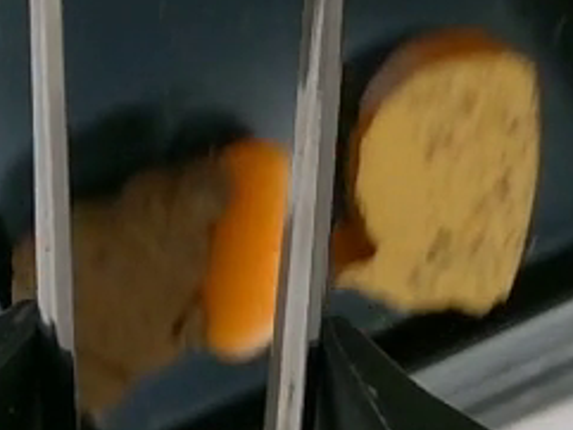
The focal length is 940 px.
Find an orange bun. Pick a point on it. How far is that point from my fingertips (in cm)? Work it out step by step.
Where the fingertips would meet: at (178, 327), depth: about 14.9 cm
Orange bun: at (241, 291), depth: about 35.0 cm
Ahead = object depth - fingertip depth = 35.0 - 14.9 = 20.1 cm
Right of the fingertips: about 1.5 cm
Down from the fingertips: about 0.9 cm
Distance = sqrt(ahead^2 + right^2 + down^2) = sqrt(20.1^2 + 1.5^2 + 0.9^2) = 20.2 cm
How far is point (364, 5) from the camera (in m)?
0.375
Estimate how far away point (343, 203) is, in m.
0.396
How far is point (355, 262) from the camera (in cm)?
38.8
